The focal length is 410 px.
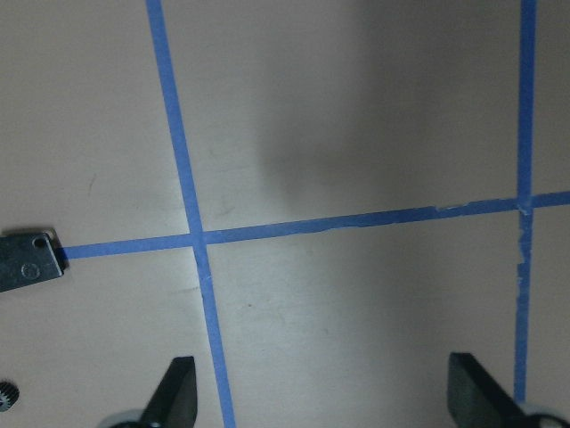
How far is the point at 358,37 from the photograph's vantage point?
0.271 metres

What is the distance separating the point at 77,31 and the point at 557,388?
1.484ft

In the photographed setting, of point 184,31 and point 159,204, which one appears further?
point 159,204

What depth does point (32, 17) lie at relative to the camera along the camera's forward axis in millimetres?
272

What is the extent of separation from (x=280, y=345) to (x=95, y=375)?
157 millimetres

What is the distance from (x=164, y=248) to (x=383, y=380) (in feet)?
0.674

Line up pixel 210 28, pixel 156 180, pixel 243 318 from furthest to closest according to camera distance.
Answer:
1. pixel 243 318
2. pixel 156 180
3. pixel 210 28

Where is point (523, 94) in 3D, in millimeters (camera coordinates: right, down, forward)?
(159, -82, 279)

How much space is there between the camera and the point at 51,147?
29.4 cm

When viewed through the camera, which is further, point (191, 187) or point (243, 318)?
point (243, 318)

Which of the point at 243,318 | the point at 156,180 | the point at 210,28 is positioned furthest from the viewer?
the point at 243,318

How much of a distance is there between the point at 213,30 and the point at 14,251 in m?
0.216

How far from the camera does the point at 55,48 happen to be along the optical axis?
27.7cm

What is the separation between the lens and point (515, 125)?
28.4 cm

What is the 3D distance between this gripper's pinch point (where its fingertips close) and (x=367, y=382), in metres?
0.203

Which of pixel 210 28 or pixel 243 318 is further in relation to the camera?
pixel 243 318

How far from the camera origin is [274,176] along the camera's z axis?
297 mm

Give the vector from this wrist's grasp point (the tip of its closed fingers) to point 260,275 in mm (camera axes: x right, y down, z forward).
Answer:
(-33, -12, 156)

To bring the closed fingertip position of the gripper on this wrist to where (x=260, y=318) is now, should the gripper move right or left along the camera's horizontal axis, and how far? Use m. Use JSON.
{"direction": "left", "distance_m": 0.034}

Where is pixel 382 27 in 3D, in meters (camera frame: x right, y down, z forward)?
(0.062, -0.123, 0.270)

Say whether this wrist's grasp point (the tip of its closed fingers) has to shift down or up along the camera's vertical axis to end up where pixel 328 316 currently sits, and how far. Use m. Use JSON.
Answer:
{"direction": "down", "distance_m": 0.022}

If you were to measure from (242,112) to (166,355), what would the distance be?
203mm

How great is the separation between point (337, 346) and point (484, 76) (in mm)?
225

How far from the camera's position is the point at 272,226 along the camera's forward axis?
1.005ft

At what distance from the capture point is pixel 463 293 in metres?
0.317

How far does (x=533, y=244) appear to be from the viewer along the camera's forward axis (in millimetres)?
306

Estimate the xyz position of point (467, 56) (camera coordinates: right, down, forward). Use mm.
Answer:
(119, -105, 273)
